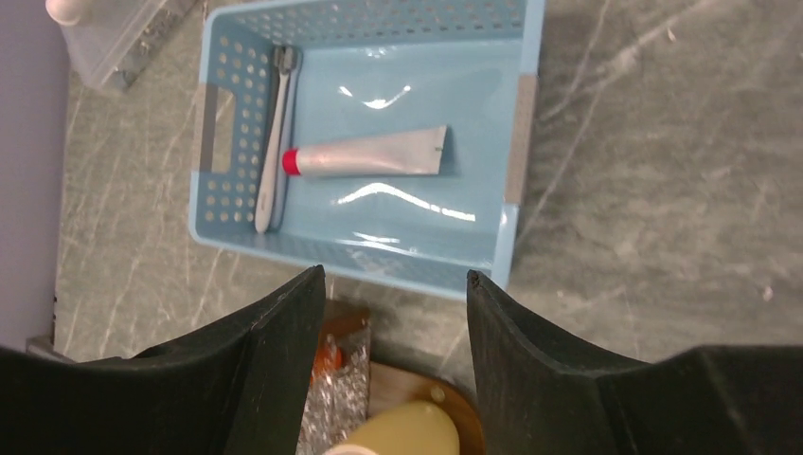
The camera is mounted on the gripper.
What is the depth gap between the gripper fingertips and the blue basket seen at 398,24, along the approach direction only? 26.2 centimetres
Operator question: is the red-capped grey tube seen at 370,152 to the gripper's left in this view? yes
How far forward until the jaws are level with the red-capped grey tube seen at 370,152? 20.5 centimetres
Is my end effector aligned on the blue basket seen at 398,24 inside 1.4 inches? yes
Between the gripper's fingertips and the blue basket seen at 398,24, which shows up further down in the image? the gripper's fingertips
